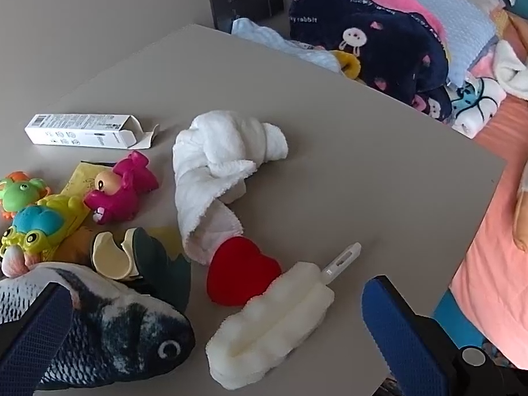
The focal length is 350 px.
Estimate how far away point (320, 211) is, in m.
0.262
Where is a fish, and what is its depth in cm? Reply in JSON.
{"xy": [114, 338], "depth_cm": 17.7}
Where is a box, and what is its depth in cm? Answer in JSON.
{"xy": [79, 130], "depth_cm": 34.1}
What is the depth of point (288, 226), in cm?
25.8
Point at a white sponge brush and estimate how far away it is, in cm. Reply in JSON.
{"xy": [263, 327], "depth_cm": 16.8}
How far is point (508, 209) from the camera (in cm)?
52.2
